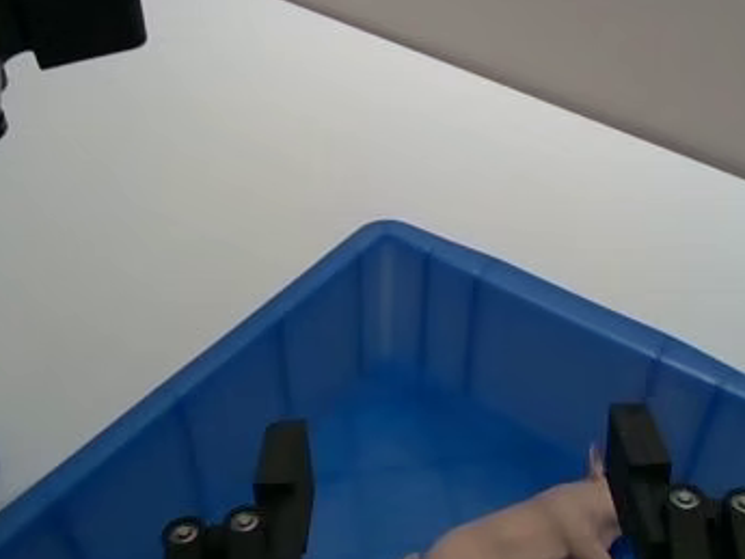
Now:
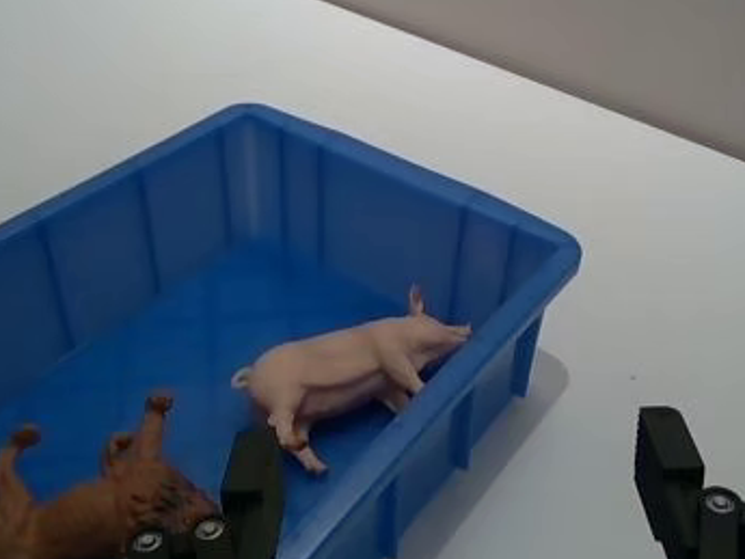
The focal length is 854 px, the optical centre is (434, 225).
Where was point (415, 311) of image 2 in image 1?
[596, 473]
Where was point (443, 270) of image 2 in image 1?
hidden
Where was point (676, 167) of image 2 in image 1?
out of view
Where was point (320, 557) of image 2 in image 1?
out of view
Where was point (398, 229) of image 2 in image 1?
[567, 371]
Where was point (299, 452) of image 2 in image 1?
out of view
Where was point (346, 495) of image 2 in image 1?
out of view
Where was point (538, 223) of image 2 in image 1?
out of view
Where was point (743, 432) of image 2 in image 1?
out of view
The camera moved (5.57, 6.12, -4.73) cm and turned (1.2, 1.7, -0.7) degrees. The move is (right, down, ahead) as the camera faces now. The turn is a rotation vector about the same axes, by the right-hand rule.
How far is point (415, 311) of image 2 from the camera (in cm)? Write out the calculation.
In image 1: (596, 473)
Lens distortion: small
Without the rotation = (596, 473) rotated by (-1.2, -1.7, 0.7) degrees = (568, 493)
Parallax in y = 493 − 311 = 182 px
Pixels from centre = 493 − 225 = 268 px
Depth = (focal length × move down − pixels from centre × move ahead) / parallax = (854 × 6.12 − 268 × (-4.73)) / 182 = (5226.48 − (-1267.64)) / 182 = 6494.12 / 182 = 35.7 cm
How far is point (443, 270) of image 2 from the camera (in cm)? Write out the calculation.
In image 1: hidden, so can't triangulate
Depth by eye ≈ 36.8 cm
